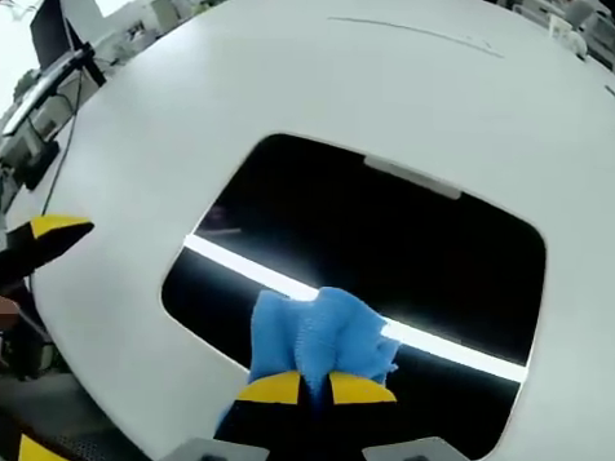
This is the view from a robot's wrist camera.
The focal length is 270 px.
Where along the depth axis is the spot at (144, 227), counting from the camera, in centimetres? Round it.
19 cm

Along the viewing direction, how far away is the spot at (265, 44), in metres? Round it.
0.32 m

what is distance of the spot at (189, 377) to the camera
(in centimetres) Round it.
13 cm

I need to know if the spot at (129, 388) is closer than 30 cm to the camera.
yep

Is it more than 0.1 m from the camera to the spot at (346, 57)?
yep

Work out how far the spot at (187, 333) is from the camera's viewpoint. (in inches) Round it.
6 in

